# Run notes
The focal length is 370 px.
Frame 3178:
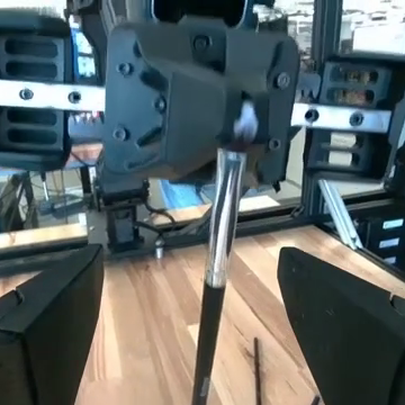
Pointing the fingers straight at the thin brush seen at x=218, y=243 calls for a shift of 0.5 centimeters right and 1.4 centimeters up.
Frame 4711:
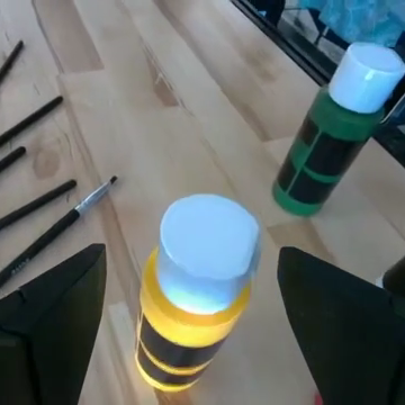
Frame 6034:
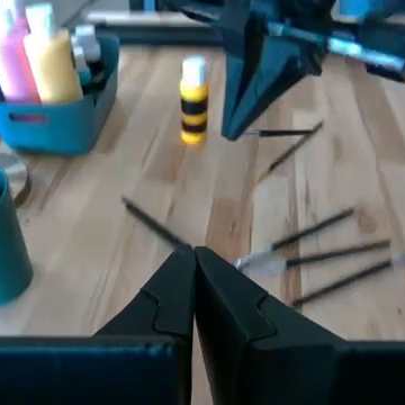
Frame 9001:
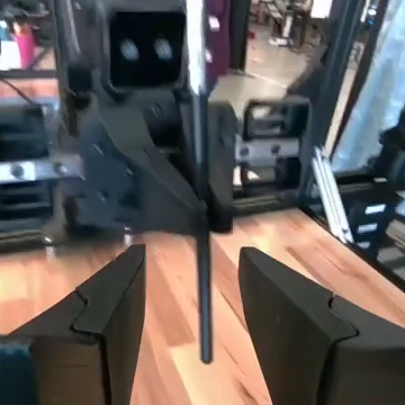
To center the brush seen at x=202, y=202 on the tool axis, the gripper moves 0.4 centimeters right and 1.2 centimeters up.
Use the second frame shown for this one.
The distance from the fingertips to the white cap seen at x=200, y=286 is 1.9 centimeters.
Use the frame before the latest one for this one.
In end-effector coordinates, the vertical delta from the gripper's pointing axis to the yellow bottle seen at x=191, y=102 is 2.4 centimeters up.
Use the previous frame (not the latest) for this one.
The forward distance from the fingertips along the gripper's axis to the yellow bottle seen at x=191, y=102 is 35.0 centimeters.
